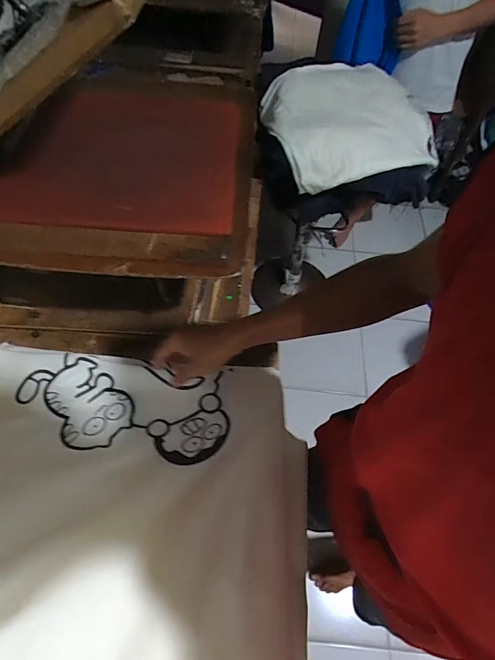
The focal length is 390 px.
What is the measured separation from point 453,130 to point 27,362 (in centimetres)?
196.6

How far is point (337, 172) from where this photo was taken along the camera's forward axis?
3.124ft

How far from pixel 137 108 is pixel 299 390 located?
1.143 m

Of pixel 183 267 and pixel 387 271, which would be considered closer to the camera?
pixel 387 271

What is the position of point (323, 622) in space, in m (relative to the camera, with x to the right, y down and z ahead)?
(0.231, 0.887, 1.172)

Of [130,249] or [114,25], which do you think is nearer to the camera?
[114,25]

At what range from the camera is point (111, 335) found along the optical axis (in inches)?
27.11

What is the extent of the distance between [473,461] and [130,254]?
1.647 ft

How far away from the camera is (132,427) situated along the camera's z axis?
0.577 m

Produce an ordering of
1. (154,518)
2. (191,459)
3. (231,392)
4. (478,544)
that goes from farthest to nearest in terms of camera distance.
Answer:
(231,392), (191,459), (154,518), (478,544)

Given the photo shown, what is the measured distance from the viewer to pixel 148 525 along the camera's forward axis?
1.593 ft

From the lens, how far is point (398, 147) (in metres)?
0.981

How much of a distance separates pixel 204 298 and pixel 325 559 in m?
0.971

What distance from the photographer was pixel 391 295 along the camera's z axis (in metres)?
0.470

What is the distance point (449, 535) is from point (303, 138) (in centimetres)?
92.7

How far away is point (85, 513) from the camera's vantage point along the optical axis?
1.607 feet

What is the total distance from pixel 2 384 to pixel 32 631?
0.339m

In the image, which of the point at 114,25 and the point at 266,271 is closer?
the point at 114,25

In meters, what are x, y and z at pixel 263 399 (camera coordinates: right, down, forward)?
(0.027, 0.113, 0.632)

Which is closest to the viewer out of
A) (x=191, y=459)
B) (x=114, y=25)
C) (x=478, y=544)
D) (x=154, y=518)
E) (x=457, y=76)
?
(x=478, y=544)

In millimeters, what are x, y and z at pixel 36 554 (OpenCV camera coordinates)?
(-248, 263, 453)

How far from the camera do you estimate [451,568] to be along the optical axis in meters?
0.265

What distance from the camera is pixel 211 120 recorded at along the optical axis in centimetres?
83.4
